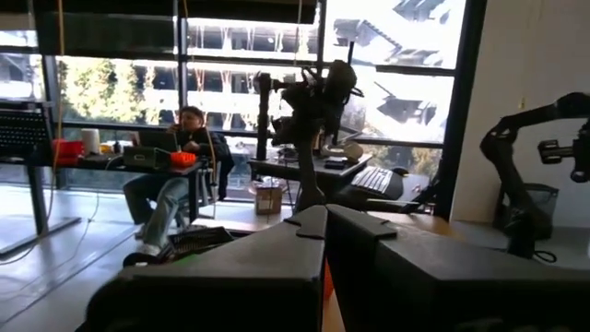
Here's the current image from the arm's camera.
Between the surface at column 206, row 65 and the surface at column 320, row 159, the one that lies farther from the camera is the surface at column 206, row 65.
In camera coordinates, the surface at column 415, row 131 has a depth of 2.74m.
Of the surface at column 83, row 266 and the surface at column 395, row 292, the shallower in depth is the surface at column 395, row 292.
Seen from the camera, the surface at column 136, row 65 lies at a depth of 2.51m.
